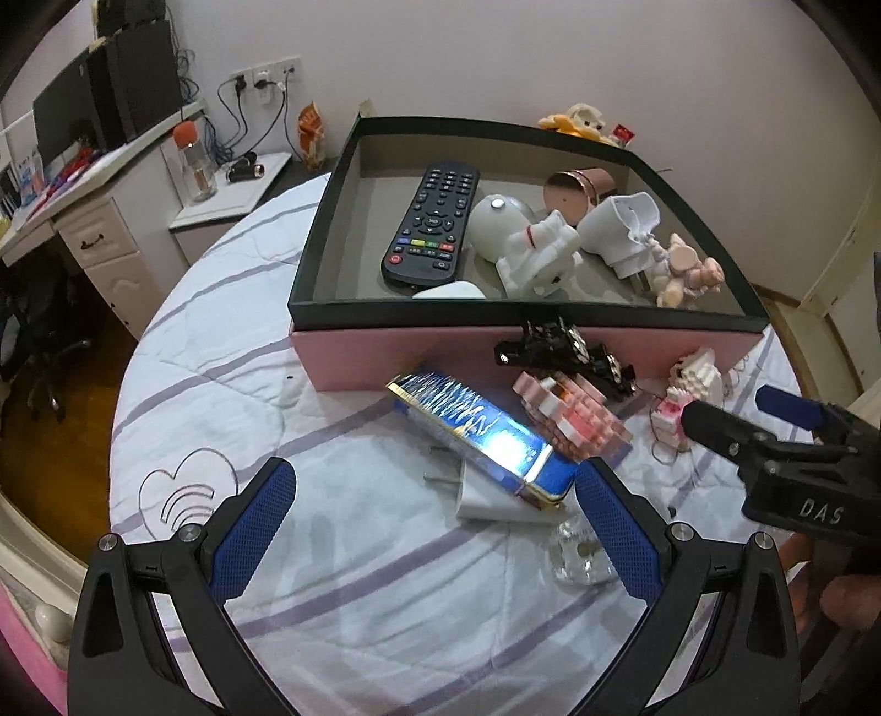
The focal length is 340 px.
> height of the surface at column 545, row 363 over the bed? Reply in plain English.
It's 1.5 inches up.
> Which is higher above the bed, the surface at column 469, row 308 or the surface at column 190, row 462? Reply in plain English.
The surface at column 469, row 308 is higher.
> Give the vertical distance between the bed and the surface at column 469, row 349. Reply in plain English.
Its height is 1.2 inches.
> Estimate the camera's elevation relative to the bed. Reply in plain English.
The camera is at 5.6 inches.
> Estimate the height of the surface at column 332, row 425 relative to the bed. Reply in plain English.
Its height is 0.0 inches.
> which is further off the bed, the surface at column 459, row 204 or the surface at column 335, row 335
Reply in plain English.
The surface at column 335, row 335 is higher.
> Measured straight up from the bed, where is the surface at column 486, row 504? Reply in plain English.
Its height is 0.6 inches.
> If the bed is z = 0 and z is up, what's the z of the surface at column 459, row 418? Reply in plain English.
Its height is 1.1 inches.
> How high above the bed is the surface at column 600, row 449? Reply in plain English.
Its height is 1.4 inches.
